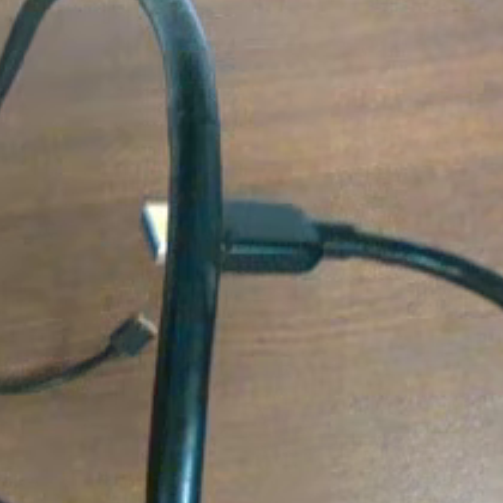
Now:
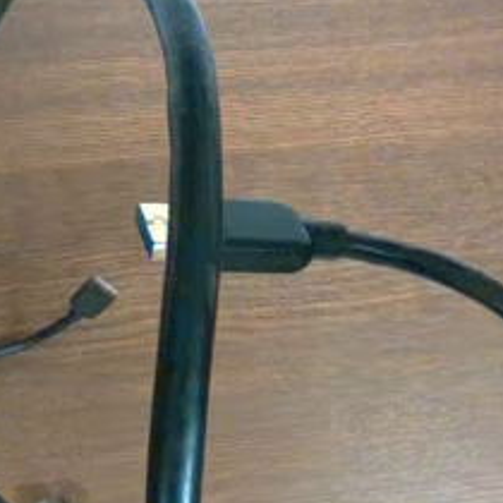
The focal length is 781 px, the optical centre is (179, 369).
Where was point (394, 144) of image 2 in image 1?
[413, 167]
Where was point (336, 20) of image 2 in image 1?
[351, 50]
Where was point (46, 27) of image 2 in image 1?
[71, 71]
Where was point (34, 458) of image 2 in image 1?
[72, 486]
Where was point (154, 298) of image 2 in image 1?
hidden
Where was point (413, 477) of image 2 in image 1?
[446, 495]
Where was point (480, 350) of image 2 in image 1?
out of view
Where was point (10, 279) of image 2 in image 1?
[44, 313]
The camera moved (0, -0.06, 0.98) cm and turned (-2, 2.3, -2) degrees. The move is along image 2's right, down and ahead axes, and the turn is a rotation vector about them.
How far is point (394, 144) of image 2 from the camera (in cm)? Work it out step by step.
Match in image 1: (413, 167)
Lens distortion: small
Corrected for the turn = (413, 167) rotated by (2, -2.3, 2) degrees = (389, 148)
Disparity in x = 389 − 394 = -5 px, too small to triangulate
Depth ≈ 45.4 cm
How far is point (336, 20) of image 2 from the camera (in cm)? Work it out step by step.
Match in image 1: (351, 50)
Lens distortion: small
Corrected for the turn = (351, 50) rotated by (2, -2.3, 2) degrees = (332, 26)
Disparity in y = 26 − 20 = 6 px, too small to triangulate
Depth ≈ 45.8 cm
